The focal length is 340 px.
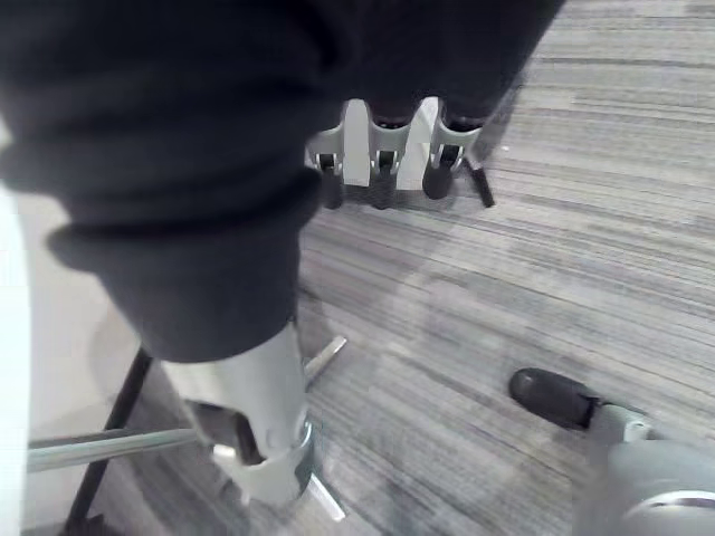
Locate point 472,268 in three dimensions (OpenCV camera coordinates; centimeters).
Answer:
(23.2, -2.3, 62.4)

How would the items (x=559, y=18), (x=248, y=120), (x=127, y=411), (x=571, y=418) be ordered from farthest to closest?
(x=127, y=411), (x=559, y=18), (x=571, y=418), (x=248, y=120)

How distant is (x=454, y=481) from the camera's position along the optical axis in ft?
1.821

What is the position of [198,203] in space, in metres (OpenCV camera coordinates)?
(-0.019, -0.010, 0.043)

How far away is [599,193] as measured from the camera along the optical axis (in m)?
0.559

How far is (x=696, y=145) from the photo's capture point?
20.14 inches

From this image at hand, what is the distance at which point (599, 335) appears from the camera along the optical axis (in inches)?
20.29

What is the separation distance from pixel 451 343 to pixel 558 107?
18.63 inches

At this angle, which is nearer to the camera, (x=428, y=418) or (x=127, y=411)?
(x=428, y=418)

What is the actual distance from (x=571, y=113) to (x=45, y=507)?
1492 mm

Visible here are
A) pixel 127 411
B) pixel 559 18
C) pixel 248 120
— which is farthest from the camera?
pixel 127 411

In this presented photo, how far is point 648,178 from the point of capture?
1.746 ft

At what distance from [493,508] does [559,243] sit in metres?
0.437

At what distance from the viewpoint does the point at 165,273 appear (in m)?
0.045

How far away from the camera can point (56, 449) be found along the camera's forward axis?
0.399 meters

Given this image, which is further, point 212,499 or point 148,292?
point 212,499

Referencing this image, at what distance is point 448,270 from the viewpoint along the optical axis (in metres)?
0.643

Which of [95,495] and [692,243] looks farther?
[95,495]

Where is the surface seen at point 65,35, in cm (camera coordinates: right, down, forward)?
(-2.7, -2.4, 3.2)

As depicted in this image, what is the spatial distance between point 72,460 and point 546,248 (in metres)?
0.746

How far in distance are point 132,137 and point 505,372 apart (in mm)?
619

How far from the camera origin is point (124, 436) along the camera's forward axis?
47.0 centimetres

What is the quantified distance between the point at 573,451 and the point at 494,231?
0.369 meters
